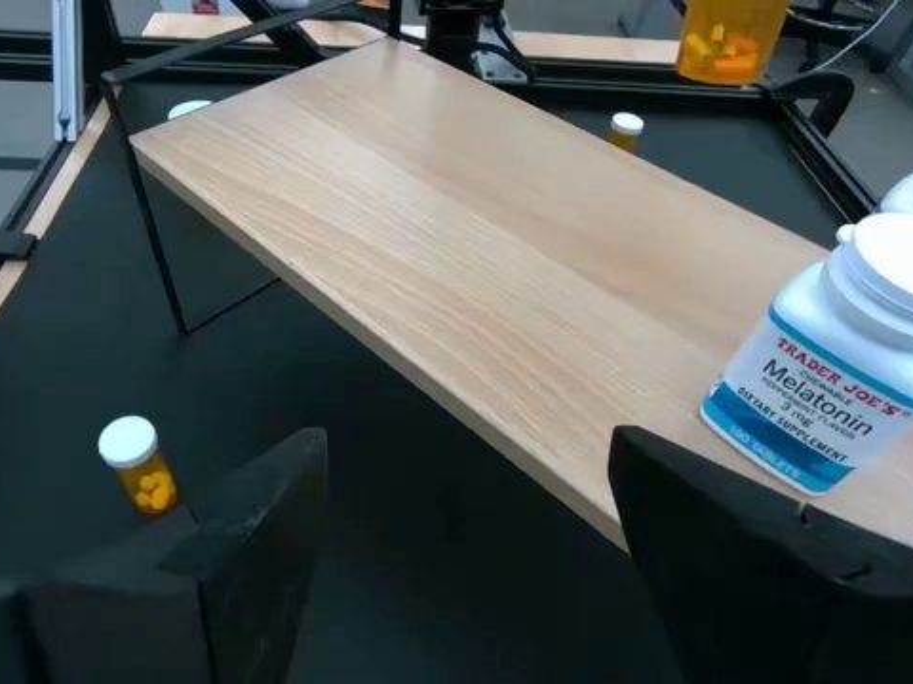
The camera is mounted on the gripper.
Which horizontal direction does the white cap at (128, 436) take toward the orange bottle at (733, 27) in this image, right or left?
right
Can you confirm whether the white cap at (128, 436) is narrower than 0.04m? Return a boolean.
True
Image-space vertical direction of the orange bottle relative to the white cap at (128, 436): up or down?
up
